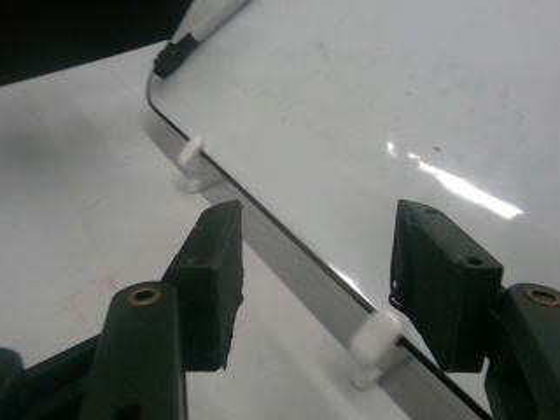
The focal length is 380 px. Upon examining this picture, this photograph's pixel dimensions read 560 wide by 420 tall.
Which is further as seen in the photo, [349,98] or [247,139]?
[247,139]

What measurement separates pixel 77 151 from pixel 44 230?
95 mm

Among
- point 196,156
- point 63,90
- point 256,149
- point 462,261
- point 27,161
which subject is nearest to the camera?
point 462,261

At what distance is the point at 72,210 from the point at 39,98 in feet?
0.705

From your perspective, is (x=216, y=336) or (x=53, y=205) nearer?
(x=216, y=336)

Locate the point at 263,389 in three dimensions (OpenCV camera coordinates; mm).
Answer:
(-7, 78, 165)

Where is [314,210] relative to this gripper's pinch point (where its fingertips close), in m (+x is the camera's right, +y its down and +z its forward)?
(0.006, -0.006, 0.071)

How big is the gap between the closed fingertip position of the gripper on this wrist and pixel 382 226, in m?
0.057

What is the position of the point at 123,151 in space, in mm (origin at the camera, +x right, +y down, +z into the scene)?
(-131, -49, 319)

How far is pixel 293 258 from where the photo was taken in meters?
0.216

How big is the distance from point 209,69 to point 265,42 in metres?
0.052

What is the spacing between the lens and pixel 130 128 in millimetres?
345

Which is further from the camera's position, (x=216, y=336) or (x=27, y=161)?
(x=27, y=161)

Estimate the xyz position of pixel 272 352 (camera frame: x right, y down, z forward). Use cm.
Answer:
(-0.4, 6.6, 17.7)

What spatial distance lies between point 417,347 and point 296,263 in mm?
88

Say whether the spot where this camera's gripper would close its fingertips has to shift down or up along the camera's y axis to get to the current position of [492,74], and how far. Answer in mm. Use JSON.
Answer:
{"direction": "up", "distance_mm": 60}

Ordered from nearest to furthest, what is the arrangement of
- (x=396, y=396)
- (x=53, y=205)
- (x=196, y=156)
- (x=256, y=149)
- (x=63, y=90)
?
(x=396, y=396)
(x=256, y=149)
(x=196, y=156)
(x=53, y=205)
(x=63, y=90)

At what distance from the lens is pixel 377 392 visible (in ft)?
0.519

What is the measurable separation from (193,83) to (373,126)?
159 mm

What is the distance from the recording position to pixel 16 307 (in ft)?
0.694

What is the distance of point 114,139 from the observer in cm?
33.6

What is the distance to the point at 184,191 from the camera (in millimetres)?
272

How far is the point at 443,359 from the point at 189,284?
5.3 cm

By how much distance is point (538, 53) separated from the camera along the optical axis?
14.0 centimetres

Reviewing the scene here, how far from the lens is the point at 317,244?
177 mm

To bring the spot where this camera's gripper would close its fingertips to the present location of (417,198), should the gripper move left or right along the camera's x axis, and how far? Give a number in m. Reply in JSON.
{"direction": "right", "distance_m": 0.046}

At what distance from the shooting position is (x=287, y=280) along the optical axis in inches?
8.09
